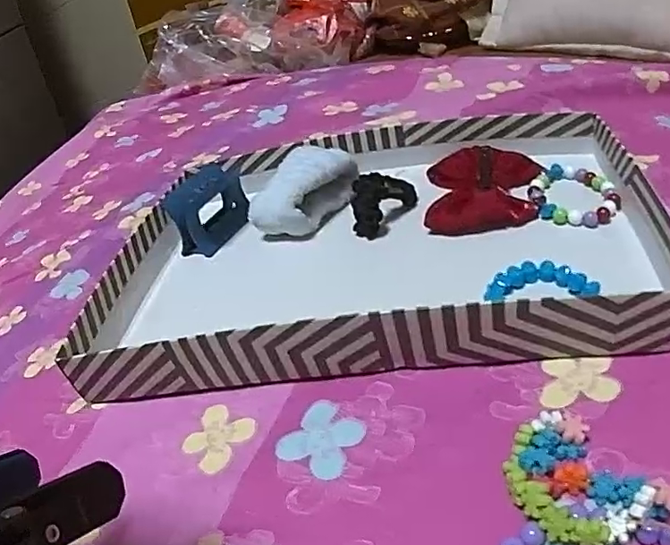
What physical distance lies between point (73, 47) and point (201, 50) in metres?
0.986

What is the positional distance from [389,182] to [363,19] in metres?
0.703

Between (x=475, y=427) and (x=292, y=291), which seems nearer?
(x=475, y=427)

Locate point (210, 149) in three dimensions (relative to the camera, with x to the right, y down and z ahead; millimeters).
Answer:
(-144, -146, 610)

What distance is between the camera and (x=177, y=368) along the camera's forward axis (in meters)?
0.260

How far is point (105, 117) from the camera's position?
0.877 meters

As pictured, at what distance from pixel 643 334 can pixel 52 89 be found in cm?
201.7

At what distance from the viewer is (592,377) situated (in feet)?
0.706

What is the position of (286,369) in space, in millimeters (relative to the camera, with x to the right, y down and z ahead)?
(-23, 44, 250)

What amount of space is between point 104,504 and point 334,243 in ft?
0.762

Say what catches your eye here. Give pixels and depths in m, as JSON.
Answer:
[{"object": "striped tray", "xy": [375, 344], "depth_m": 0.234}]

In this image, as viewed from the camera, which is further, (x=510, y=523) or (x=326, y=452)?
(x=326, y=452)

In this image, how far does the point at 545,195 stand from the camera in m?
0.346

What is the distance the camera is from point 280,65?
0.948 meters

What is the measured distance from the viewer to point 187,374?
0.262m

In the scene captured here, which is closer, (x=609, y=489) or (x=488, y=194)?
(x=609, y=489)

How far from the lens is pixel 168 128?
752mm

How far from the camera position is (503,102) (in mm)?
471
